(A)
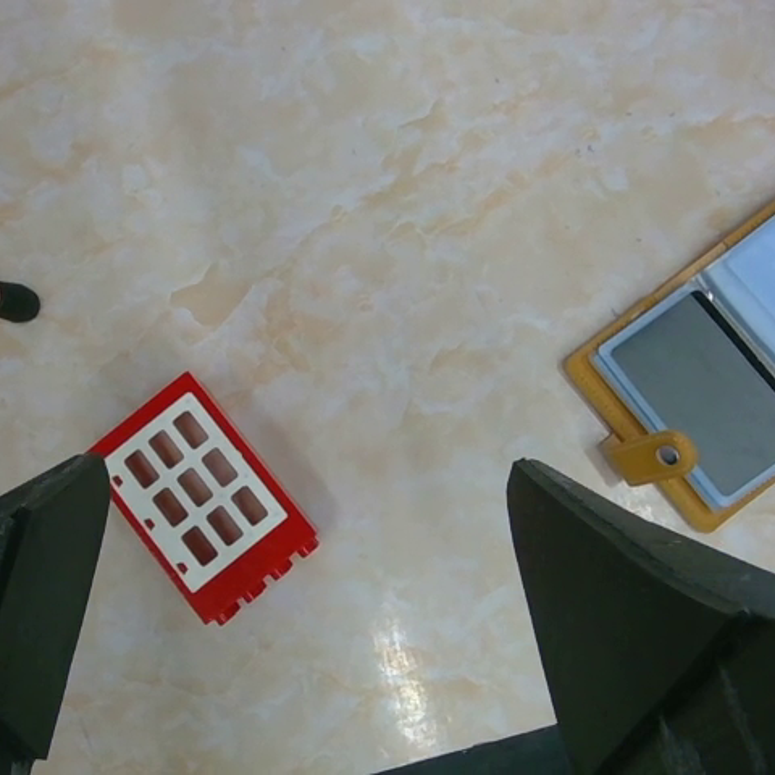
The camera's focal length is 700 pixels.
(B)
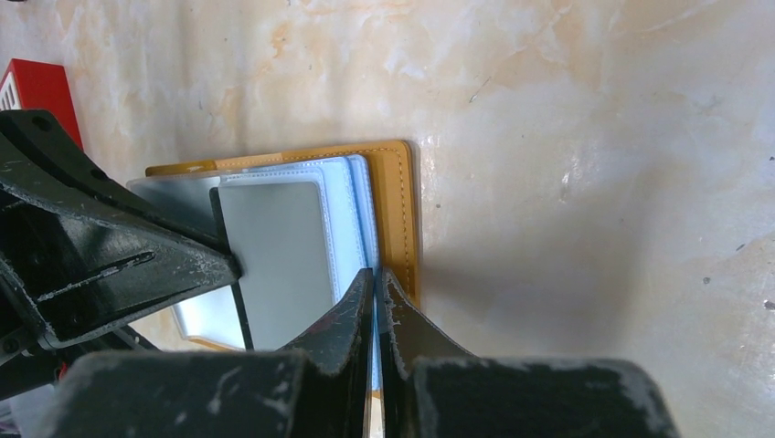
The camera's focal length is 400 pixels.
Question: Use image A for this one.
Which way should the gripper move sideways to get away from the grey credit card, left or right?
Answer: Left.

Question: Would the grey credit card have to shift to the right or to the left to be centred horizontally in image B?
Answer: Right.

